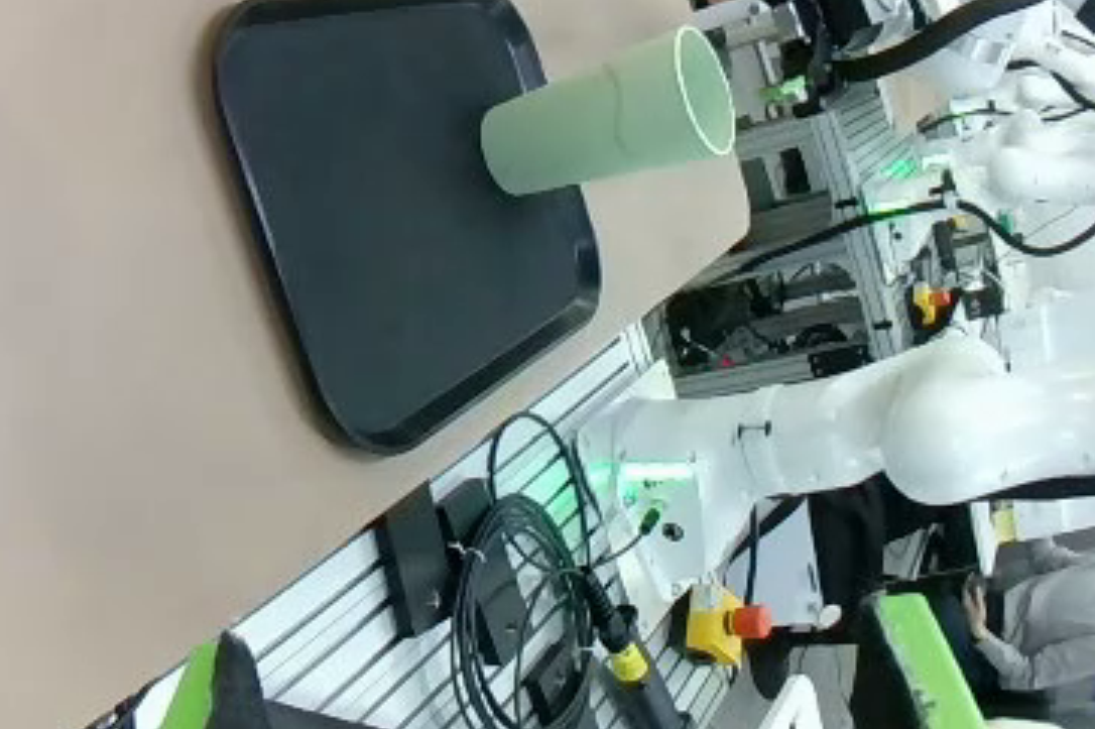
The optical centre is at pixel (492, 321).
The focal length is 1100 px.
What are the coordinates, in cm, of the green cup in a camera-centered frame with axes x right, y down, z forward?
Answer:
(8.2, -12.2, 69.7)
